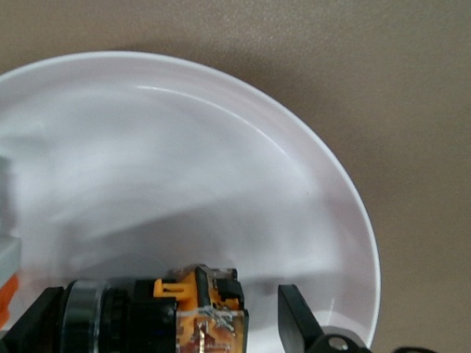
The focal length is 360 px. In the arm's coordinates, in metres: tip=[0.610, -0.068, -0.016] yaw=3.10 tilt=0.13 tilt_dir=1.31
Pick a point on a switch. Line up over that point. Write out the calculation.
Switch: at (150, 326)
Where the gripper would land: (171, 292)
Error right in the picture ≈ -0.004 m
Error up in the picture ≈ 0.009 m, ignoring height (the point only appears below the landing spot because of the viewpoint)
Picture right, in the arm's axes = (cos(yaw), sin(yaw)) = (cos(3.10), sin(3.10)) = (-0.999, 0.042)
Picture up, in the arm's axes = (-sin(yaw), cos(yaw)) = (-0.042, -0.999)
Move = error right × picture right + error up × picture up = -0.004 × (-0.999, 0.042) + 0.009 × (-0.042, -0.999) = (0.004, -0.009) m
Target = tip + move = (0.610, -0.068) + (0.004, -0.009) = (0.614, -0.077) m
Distance to move = √(0.004² + (-0.009)²) = 0.010 m
Lined up before moving (within 0.02 m)? 0.010 < 0.02, so yes
